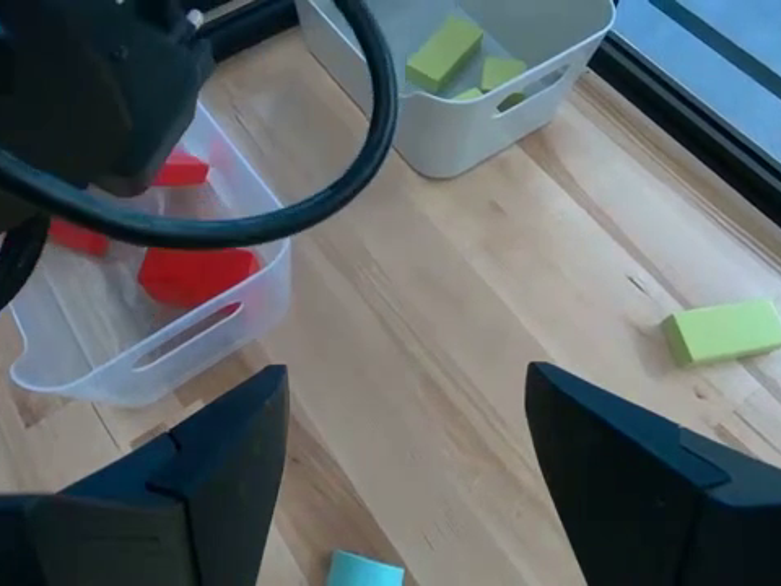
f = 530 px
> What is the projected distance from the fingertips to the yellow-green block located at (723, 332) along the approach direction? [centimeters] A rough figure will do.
roughly 18 cm
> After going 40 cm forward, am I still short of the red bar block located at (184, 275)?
nope
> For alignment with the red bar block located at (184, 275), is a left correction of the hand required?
yep
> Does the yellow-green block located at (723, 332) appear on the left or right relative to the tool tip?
right
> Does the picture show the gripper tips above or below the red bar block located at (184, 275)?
below
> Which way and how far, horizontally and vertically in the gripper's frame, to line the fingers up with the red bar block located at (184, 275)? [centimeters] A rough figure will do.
11 cm to the left, 4 cm down
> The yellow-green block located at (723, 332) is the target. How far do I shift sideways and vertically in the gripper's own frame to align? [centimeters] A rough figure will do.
19 cm to the right, 7 cm down
